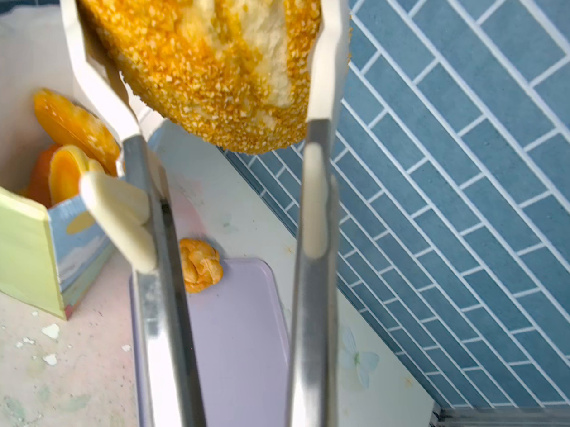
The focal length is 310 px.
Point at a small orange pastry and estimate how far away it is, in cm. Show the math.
Position in the image: (201, 266)
Edge pixels: (197, 240), (205, 288)
Size in the image = sqrt((205 - 197)^2 + (288 - 240)^2) = 49 px
Physical size ≈ 7.5 cm
Distance from the camera = focal length * physical size / size in the image = 310 * 7.5 / 49 = 47.4 cm
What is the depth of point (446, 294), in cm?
55.6
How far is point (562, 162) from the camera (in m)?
0.381
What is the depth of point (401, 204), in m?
0.523
